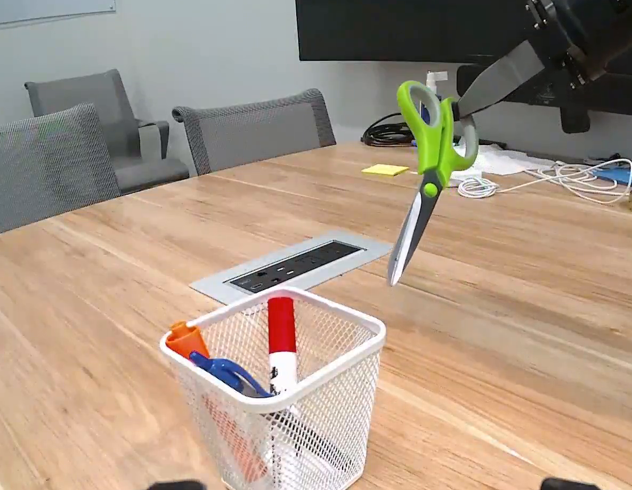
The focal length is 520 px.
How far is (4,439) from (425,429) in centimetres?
32.6

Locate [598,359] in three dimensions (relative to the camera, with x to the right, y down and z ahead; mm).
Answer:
(249, 94, 420)

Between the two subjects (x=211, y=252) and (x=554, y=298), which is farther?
(x=211, y=252)

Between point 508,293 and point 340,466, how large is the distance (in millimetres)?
339

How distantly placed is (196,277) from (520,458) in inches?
17.70

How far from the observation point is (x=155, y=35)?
242.4 centimetres

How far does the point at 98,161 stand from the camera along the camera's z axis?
3.783 ft

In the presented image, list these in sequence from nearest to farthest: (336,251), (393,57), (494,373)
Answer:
1. (494,373)
2. (336,251)
3. (393,57)

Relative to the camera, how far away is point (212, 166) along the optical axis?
1251 millimetres

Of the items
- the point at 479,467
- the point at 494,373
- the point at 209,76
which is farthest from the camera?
the point at 209,76

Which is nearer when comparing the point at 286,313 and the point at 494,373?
the point at 286,313

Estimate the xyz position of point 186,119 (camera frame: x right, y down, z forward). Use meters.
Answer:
(-0.286, -0.281, 1.214)

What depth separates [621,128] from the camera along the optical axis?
3.626 ft

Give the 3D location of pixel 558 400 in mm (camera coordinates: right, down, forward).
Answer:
(189, 116, 371)

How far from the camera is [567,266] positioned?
0.614 m

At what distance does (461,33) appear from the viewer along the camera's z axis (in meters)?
1.223

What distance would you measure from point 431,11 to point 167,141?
1.662 meters

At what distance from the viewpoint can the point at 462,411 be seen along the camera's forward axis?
0.369 m

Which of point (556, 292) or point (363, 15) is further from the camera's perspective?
point (363, 15)

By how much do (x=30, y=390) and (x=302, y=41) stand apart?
1.365 meters

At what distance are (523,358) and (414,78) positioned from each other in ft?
3.962

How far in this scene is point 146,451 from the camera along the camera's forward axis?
0.356m

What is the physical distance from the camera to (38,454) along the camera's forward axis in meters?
0.361
